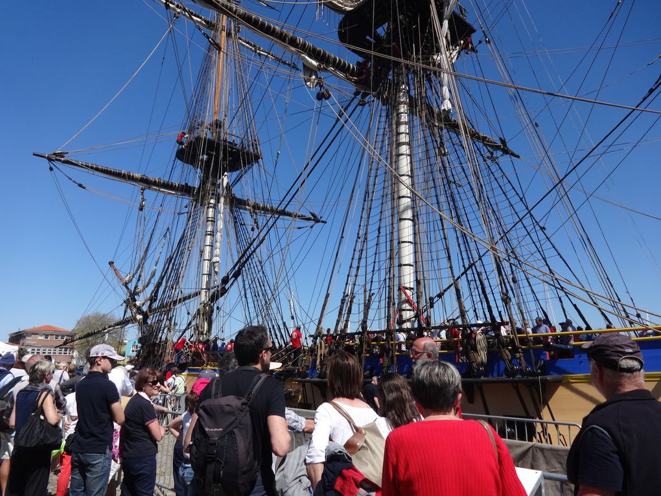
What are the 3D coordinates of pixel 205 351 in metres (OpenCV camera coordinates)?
(-4.21, 3.48, 14.99)

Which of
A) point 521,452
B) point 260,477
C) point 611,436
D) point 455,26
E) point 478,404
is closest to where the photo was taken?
point 611,436

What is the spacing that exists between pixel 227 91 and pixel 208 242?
7.57m

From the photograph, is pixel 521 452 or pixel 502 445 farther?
pixel 521 452

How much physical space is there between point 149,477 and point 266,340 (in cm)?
185

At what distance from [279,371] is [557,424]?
787 centimetres

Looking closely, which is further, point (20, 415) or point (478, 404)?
point (478, 404)

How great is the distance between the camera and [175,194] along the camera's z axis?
25078 mm

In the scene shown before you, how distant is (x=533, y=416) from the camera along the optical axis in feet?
20.1

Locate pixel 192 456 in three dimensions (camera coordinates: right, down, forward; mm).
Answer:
(-656, 986, 2117)

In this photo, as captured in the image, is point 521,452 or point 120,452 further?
point 521,452

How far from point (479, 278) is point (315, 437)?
700 centimetres

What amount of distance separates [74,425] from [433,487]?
499 cm

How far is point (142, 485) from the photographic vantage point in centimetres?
338

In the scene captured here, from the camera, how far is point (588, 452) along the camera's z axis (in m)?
1.46

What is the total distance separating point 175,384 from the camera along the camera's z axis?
9117mm

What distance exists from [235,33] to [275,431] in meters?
17.1

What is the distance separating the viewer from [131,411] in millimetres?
3441

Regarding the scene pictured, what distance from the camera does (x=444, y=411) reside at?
5.59 ft

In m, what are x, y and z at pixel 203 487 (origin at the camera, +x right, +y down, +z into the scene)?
(-0.60, 1.13, 2.11)

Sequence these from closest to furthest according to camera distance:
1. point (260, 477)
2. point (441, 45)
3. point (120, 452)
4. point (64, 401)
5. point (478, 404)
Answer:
1. point (260, 477)
2. point (120, 452)
3. point (64, 401)
4. point (478, 404)
5. point (441, 45)

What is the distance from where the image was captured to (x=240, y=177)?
949 inches

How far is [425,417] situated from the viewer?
5.65 feet
